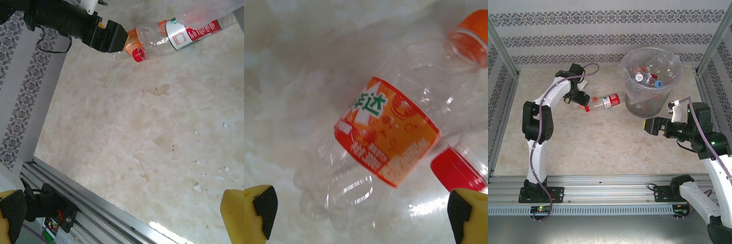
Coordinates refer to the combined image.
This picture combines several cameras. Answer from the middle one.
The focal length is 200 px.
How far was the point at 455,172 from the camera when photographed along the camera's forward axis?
115 millimetres

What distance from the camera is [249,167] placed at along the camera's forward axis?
17.5 centimetres

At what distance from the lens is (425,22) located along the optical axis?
0.460 ft

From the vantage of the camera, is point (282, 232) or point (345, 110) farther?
point (282, 232)

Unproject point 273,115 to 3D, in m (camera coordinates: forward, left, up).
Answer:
(0.164, 0.077, 0.005)

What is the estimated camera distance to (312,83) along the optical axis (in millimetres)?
156

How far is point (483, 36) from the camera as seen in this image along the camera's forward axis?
110mm

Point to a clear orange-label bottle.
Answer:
[387, 132]

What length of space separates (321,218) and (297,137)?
78 mm

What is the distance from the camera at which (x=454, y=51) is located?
14.1 centimetres

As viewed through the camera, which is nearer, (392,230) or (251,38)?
(251,38)

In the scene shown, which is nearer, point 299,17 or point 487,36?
point 487,36

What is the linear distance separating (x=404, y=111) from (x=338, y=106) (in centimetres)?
7.0

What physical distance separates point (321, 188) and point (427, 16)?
6.24 inches

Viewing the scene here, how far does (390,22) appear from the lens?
5.59 inches

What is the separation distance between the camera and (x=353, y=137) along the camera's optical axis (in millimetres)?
103

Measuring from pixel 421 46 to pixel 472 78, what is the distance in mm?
44

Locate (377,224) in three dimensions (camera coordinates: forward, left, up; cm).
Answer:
(17.6, -1.0, -9.1)
